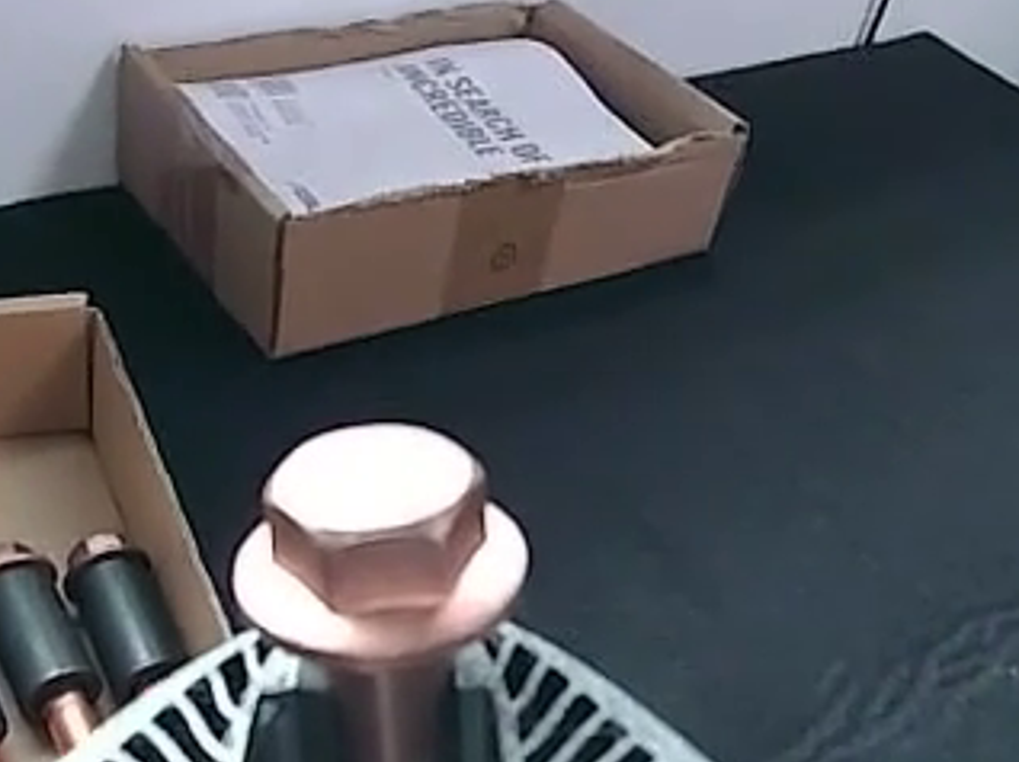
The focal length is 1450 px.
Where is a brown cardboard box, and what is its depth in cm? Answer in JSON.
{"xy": [312, 280], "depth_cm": 43.4}
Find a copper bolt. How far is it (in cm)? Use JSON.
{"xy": [382, 565], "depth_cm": 10.8}
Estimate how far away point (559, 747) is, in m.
0.104
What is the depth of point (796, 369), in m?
0.505
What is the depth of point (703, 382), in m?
0.487
